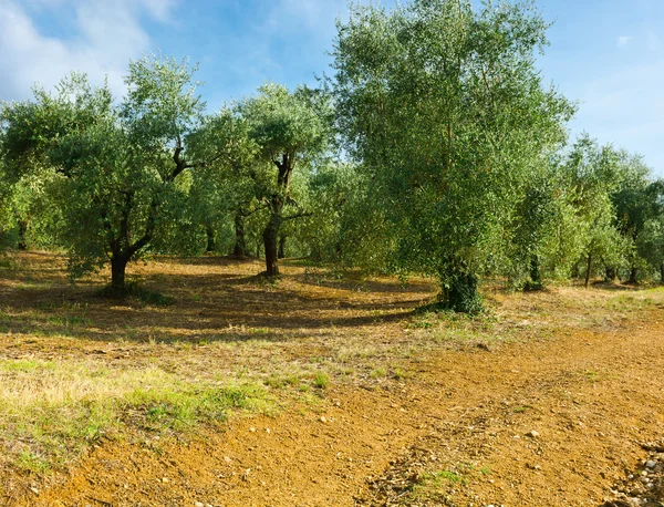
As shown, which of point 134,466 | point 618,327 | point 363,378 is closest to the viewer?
point 134,466

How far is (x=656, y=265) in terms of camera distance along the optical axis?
44688mm

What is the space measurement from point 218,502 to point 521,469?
14.1ft

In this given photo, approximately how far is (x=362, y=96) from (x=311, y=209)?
7545 mm

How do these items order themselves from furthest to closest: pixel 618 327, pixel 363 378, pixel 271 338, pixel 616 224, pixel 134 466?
1. pixel 616 224
2. pixel 618 327
3. pixel 271 338
4. pixel 363 378
5. pixel 134 466

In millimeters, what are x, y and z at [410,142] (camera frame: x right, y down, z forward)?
(2847, -4058, 17812)

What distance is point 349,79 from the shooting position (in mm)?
22172

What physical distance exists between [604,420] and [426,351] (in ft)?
16.7

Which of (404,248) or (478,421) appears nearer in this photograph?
(478,421)

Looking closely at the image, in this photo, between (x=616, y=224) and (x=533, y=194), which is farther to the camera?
(x=616, y=224)

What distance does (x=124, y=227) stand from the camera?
68.3 ft

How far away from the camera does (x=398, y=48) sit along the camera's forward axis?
65.9 feet

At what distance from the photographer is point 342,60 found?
2228cm

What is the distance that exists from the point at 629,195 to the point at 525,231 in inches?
1331

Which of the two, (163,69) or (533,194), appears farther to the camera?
(163,69)

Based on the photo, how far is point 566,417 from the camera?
29.5 ft

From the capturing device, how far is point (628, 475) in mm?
7215

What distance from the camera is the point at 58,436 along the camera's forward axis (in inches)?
257

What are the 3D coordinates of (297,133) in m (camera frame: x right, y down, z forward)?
(-1.85, -6.36, 25.88)

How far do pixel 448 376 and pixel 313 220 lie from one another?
16.0 metres

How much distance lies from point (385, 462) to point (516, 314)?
1420 centimetres

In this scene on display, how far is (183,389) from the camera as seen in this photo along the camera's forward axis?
871 centimetres

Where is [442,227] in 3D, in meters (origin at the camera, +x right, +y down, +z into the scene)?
(3.64, -0.86, 16.14)
